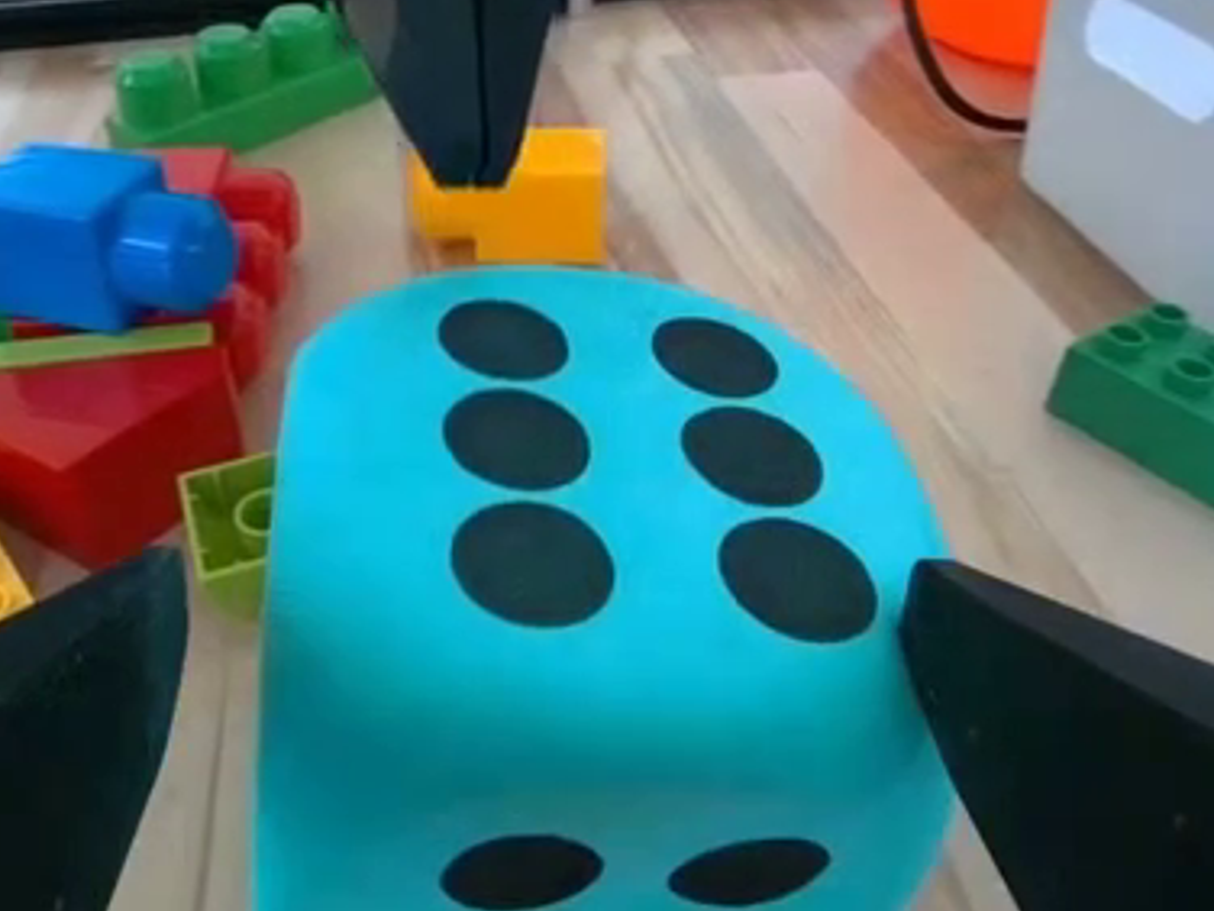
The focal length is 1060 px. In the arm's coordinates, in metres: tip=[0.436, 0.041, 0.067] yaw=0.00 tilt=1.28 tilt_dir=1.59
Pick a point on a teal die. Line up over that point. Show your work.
Teal die: at (605, 796)
Spot straight below the gripper: (555, 595)
Offset right in the picture ≈ 0.003 m
Offset up in the picture ≈ -0.019 m
Picture right, in the arm's axes = (cos(yaw), sin(yaw)) = (cos(0.00), sin(0.00)) = (1.000, 0.000)
Picture up, in the arm's axes = (-sin(yaw), cos(yaw)) = (0.000, 1.000)
Move = offset right × picture right + offset up × picture up = 0.003 × (1.000, 0.000) + (-0.019) × (0.000, 1.000) = (0.003, -0.019) m
Goal = tip + move = (0.436, 0.041) + (0.003, -0.019) = (0.439, 0.022) m
Length of the move = √(0.003² + (-0.019)²) = 0.019 m
Lined up to begin with (within 0.02 m)? 0.019 < 0.02, so yes
